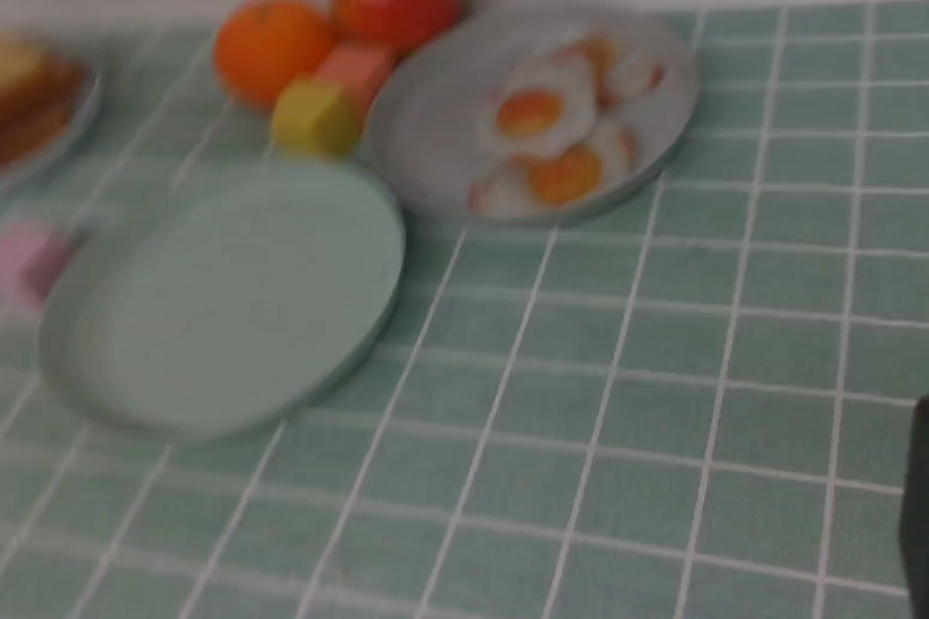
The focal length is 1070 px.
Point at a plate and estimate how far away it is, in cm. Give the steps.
Pixel: (220, 302)
Endpoints: (45, 378), (404, 238)
Size in pixels = √((404 − 45)² + (378 − 238)²) = 385 px
Real size ≈ 18.5 cm
Distance from the camera = focal length × real size ÷ size in pixels = 1070 × 18.5 ÷ 385 = 51.4 cm
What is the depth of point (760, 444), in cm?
43.3
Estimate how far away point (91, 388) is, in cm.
52.3
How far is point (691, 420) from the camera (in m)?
0.447
